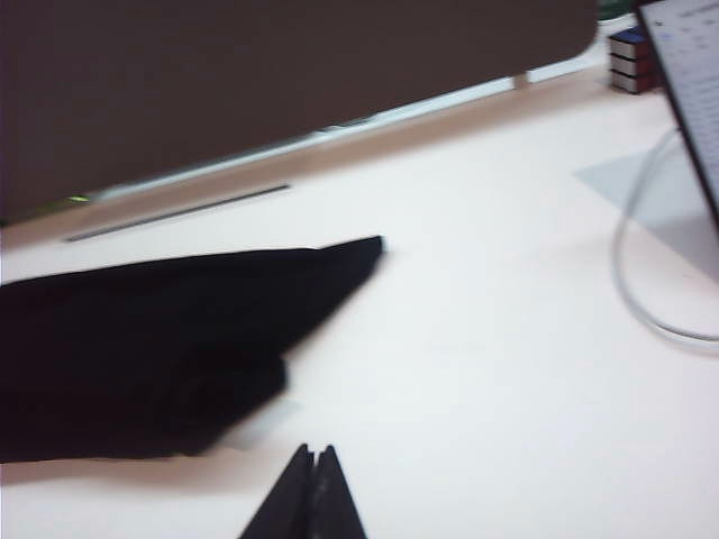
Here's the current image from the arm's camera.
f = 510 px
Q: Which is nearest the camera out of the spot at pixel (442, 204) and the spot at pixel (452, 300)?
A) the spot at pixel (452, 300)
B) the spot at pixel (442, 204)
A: A
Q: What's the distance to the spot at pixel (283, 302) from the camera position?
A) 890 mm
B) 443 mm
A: B
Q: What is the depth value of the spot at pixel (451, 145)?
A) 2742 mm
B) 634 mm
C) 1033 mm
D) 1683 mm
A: B
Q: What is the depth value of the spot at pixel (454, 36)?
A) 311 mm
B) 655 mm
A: B
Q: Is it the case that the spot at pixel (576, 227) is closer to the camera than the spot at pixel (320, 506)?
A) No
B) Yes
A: A
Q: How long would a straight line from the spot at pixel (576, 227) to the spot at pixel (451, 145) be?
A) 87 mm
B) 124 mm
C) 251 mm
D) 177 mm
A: C
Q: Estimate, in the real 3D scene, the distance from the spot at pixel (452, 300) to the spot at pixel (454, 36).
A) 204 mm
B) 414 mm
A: B
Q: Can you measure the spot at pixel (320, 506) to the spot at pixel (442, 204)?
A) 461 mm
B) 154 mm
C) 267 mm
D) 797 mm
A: A
